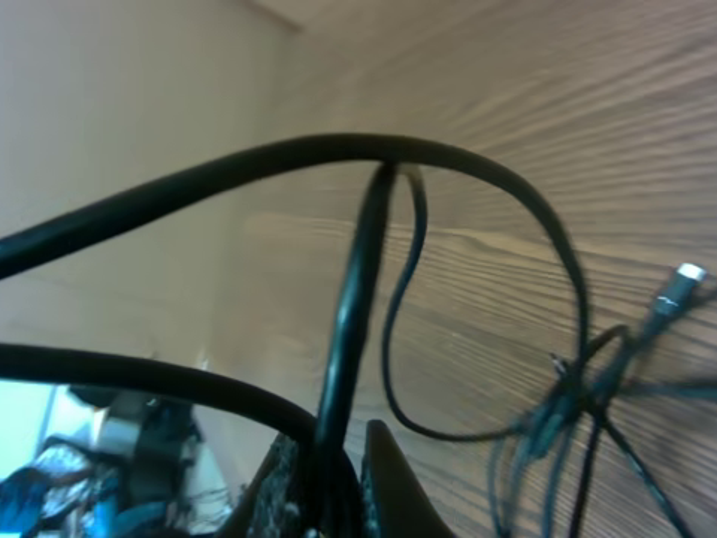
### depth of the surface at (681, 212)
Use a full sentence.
The surface at (681, 212) sits 0.256m from the camera.

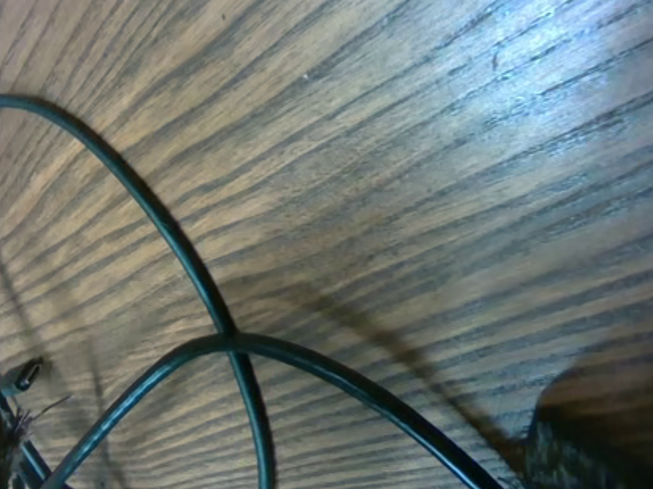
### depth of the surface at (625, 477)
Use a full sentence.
The surface at (625, 477) sits 0.073m from the camera.

